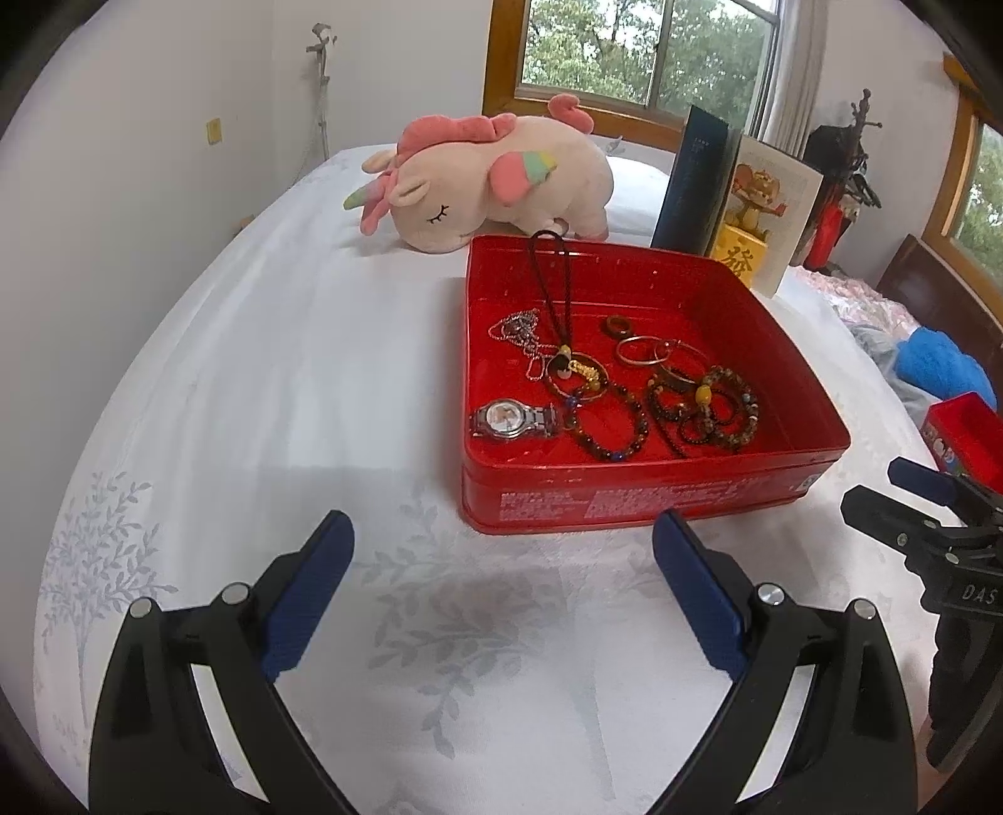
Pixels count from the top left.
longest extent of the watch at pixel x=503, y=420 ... 5.4 cm
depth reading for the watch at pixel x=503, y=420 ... 23.9 cm
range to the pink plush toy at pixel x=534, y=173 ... 33.4 cm
